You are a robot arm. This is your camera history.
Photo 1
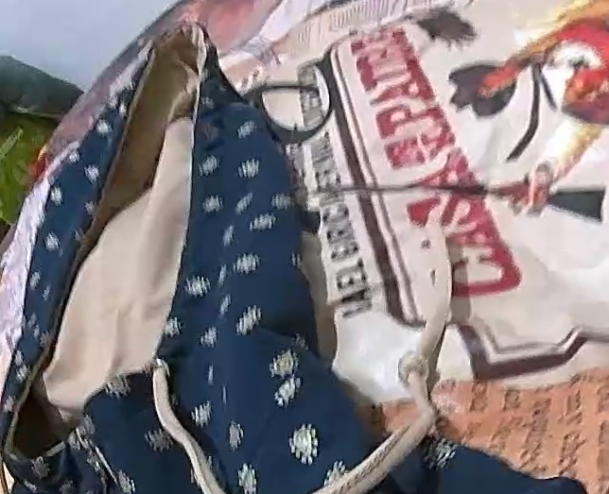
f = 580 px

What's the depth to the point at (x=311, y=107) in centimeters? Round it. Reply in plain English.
The z-distance from the camera to the point at (x=311, y=107) is 36 centimeters.
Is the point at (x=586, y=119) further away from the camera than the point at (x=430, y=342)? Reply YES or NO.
YES
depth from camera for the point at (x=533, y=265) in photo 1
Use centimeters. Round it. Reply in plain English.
The estimated depth of the point at (x=533, y=265) in photo 1 from the camera is 23 centimeters.
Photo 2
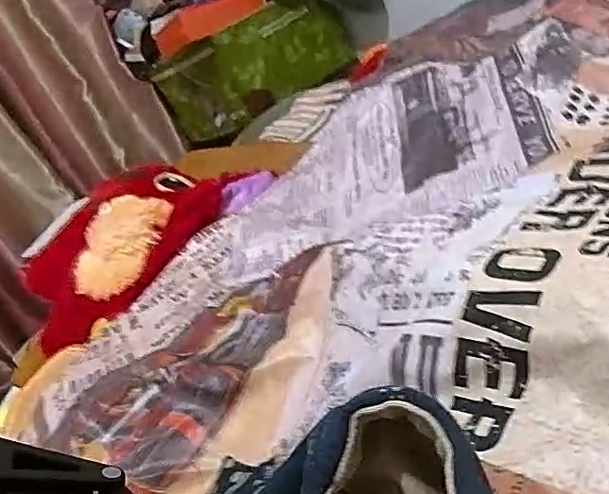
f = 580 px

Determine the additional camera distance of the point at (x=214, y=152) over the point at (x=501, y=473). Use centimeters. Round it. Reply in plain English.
Along the viewing axis, the point at (x=214, y=152) lies beyond the point at (x=501, y=473) by 82 centimeters.
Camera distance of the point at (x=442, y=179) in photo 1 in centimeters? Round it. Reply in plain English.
The point at (x=442, y=179) in photo 1 is at a depth of 29 centimeters.
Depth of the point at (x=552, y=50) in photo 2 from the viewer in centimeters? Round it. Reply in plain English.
The camera is separated from the point at (x=552, y=50) in photo 2 by 50 centimeters.
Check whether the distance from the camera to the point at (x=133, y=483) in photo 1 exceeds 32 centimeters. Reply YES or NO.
NO
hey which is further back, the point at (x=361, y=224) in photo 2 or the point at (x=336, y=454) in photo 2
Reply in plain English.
Of the point at (x=361, y=224) in photo 2 and the point at (x=336, y=454) in photo 2, the more distant from the viewpoint is the point at (x=361, y=224) in photo 2.
